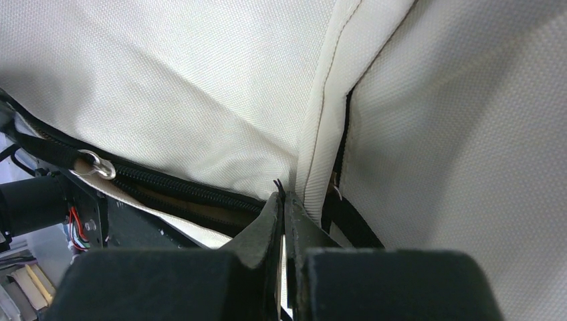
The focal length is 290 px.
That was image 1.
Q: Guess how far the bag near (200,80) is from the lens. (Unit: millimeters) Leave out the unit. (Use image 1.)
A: 161
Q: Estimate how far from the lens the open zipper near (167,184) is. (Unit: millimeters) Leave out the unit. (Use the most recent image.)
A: 190
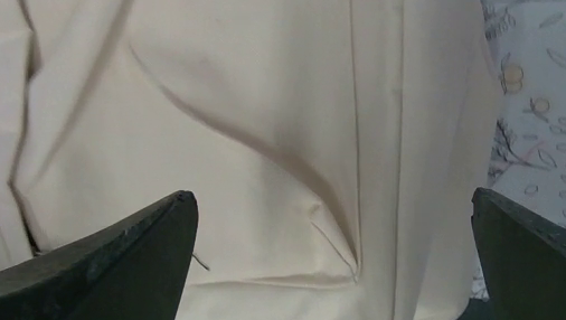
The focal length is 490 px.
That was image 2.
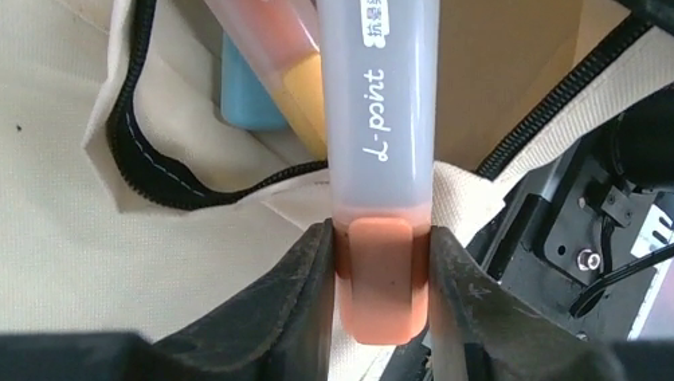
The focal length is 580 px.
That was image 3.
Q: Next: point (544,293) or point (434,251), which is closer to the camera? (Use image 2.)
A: point (544,293)
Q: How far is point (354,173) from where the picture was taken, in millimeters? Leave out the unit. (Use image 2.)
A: 200
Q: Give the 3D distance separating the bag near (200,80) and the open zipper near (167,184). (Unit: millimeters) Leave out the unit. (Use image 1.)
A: 73
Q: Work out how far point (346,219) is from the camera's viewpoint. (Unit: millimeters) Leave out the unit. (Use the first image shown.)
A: 132
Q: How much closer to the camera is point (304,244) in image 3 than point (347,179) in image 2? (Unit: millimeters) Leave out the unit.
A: 75
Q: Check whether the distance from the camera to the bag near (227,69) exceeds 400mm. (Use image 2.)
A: No.
